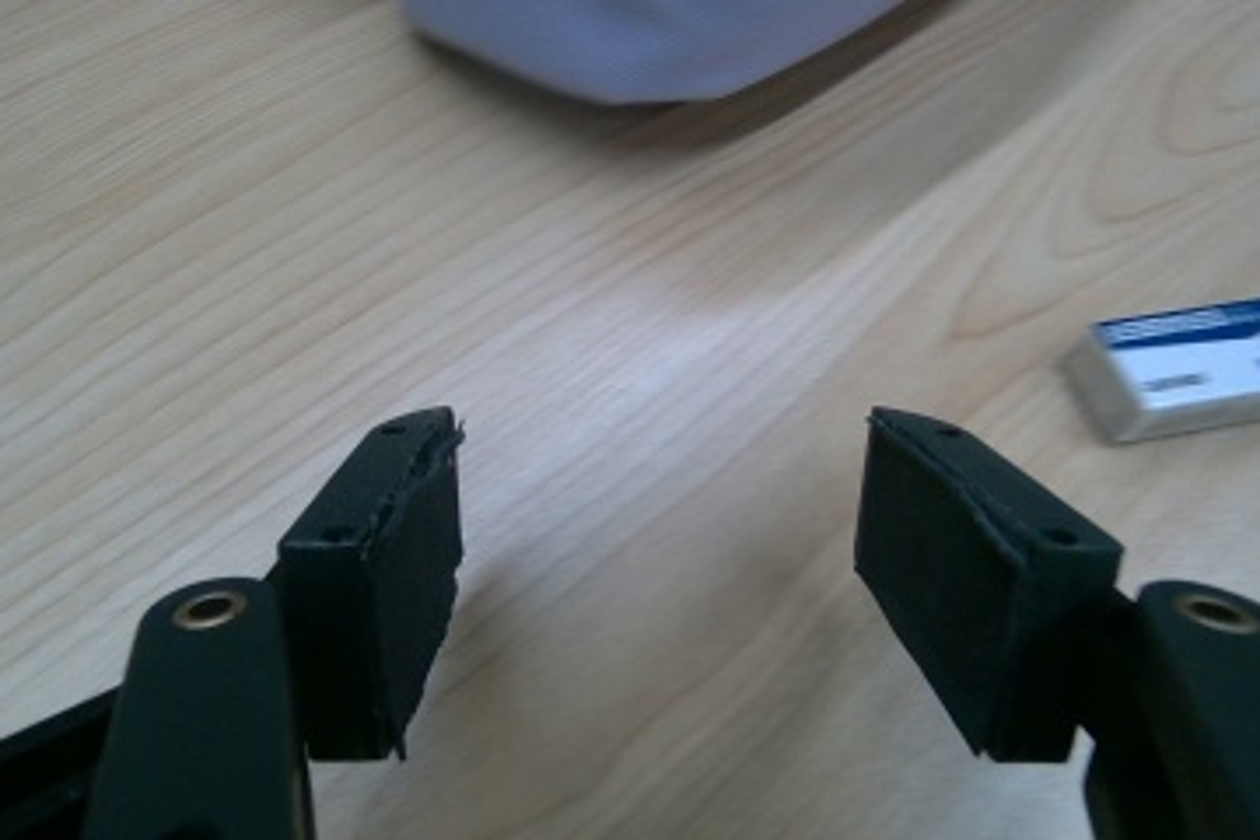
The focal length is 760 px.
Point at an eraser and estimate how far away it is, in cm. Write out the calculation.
Pixel: (1202, 362)
Endpoints: (1190, 311), (1207, 429)
Span in pixels = sqrt((1207 - 1190)^2 + (429 - 311)^2) = 119 px
Actual span ≈ 1.9 cm
Distance = focal length * actual span / span in pixels = 760 * 1.9 / 119 = 12.1 cm
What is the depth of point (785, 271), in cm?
14.5
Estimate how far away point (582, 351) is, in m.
0.135
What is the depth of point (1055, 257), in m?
0.146
